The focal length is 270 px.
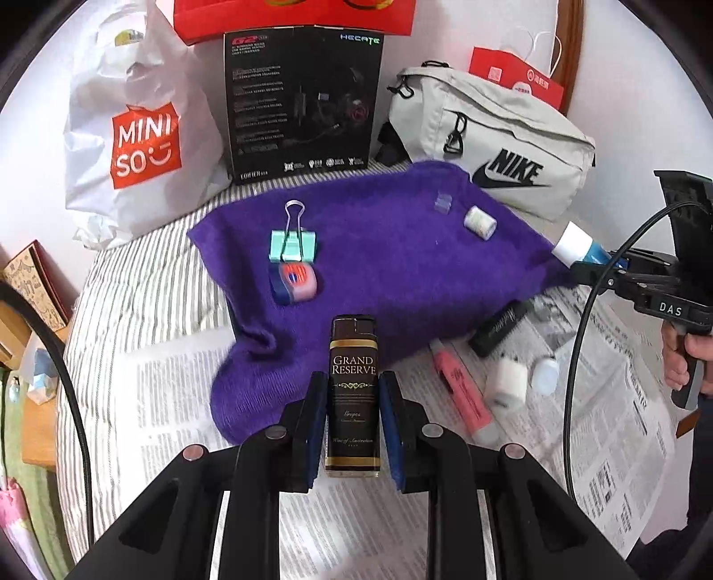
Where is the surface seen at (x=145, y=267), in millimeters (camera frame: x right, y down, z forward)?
(-231, -47, 238)

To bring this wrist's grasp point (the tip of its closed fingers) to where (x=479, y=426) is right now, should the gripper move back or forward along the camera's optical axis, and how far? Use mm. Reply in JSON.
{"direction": "forward", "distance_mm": 23}

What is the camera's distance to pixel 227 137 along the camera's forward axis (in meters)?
0.297

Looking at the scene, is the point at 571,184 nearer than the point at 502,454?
No

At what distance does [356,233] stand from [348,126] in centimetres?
19.5

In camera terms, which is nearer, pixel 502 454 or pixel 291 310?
pixel 502 454

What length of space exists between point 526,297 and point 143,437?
0.353 m

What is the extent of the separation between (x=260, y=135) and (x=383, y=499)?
409 mm

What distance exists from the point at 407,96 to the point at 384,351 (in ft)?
1.344

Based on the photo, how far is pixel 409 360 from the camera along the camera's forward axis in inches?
7.70

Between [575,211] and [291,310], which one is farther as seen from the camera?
[575,211]

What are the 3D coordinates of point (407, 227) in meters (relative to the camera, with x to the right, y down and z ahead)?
(0.062, -0.091, 0.292)

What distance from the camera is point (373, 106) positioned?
0.317m

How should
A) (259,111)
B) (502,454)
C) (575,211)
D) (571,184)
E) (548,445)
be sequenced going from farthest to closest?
(575,211), (571,184), (259,111), (548,445), (502,454)

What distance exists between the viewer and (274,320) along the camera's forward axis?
0.666ft

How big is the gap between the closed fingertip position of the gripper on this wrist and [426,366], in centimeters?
8.3

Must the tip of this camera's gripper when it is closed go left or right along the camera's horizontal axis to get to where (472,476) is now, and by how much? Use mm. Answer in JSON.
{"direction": "right", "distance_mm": 31}

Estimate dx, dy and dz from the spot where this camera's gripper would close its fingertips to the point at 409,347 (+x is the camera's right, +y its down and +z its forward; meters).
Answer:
(0.042, -0.008, 0.064)

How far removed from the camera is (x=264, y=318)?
199 mm

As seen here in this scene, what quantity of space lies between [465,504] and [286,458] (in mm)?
52

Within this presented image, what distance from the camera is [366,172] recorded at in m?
0.396

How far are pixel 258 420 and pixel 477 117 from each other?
17.48 inches

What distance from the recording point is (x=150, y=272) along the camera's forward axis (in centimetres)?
23.5

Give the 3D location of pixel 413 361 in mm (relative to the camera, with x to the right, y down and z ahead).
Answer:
(45, 38, 195)

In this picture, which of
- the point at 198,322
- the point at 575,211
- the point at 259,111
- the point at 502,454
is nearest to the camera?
the point at 502,454

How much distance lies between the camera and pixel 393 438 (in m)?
0.080

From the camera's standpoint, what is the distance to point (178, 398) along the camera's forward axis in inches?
6.24
